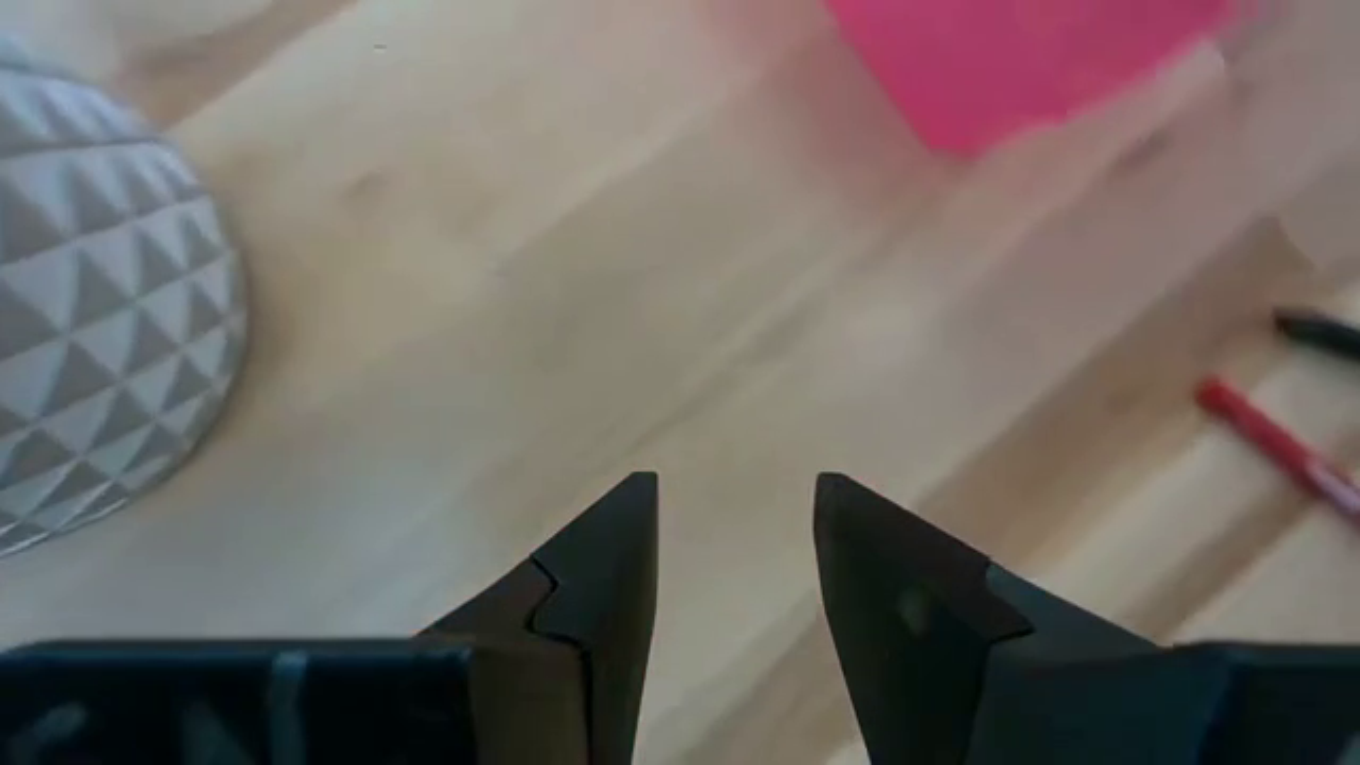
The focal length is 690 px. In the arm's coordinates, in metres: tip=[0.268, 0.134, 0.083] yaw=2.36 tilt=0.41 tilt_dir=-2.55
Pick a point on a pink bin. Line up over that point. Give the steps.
Pink bin: pixel (989, 66)
Spot straight below the gripper: (693, 471)
Error right in the picture: about 0.093 m
Error up in the picture: about 0.125 m
Picture right, in the arm's axes = (cos(yaw), sin(yaw)) = (cos(2.36), sin(2.36)) = (-0.710, 0.704)
Picture up, in the arm's axes = (-sin(yaw), cos(yaw)) = (-0.704, -0.710)
Move = error right * picture right + error up * picture up = 0.093 * (-0.710, 0.704) + 0.125 * (-0.704, -0.710) = (-0.154, -0.023) m
Target = tip + move = (0.268, 0.134) + (-0.154, -0.023) = (0.114, 0.111) m
Distance to move = sqrt((-0.154)^2 + (-0.023)^2) = 0.156 m
Already lined up (within 0.02 m)? 0.156 >= 0.02, so no
